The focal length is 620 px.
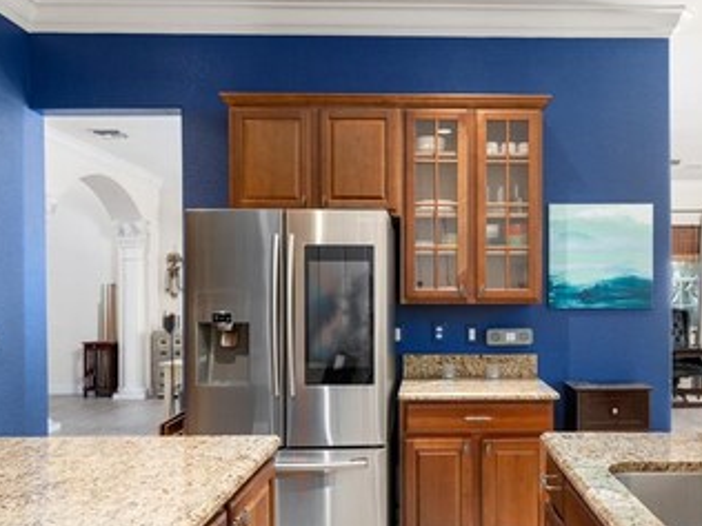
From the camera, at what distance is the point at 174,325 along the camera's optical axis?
7.83 metres

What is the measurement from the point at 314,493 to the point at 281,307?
893 millimetres

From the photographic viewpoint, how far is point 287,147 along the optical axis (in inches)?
130

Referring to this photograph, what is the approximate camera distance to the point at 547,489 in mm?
1994

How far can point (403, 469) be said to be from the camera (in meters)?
3.08

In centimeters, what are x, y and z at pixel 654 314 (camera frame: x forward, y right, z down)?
(358, 180, 30)

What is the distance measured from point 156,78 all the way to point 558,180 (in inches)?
95.8

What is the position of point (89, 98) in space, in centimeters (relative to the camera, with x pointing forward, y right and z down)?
(367, -151, -96)

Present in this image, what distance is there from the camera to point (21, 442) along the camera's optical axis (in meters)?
2.13

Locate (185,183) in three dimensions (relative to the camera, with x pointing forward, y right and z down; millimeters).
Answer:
(3659, -961, -469)

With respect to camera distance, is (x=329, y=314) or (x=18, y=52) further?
(x=18, y=52)

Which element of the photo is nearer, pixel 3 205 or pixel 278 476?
pixel 278 476

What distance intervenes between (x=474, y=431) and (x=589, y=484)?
1549 millimetres

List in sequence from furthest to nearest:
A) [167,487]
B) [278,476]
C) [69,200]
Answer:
[69,200], [278,476], [167,487]

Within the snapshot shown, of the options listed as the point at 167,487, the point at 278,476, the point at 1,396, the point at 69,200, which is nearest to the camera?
the point at 167,487

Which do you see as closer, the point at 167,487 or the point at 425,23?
the point at 167,487

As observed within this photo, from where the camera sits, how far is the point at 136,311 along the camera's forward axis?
8026 millimetres

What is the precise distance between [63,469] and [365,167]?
81.4 inches

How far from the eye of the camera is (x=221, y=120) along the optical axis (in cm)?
364

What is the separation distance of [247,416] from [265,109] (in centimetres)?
159

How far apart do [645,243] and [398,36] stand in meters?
1.89

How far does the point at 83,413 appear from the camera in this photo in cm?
713

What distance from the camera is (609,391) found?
11.0 feet
